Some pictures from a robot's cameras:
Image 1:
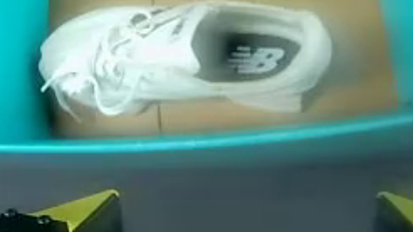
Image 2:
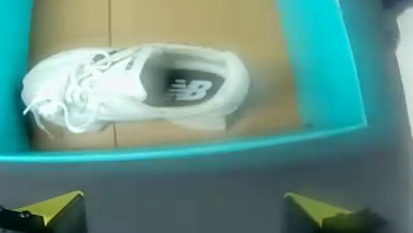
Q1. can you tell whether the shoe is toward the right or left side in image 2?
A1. Left.

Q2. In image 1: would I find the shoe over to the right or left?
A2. Left.

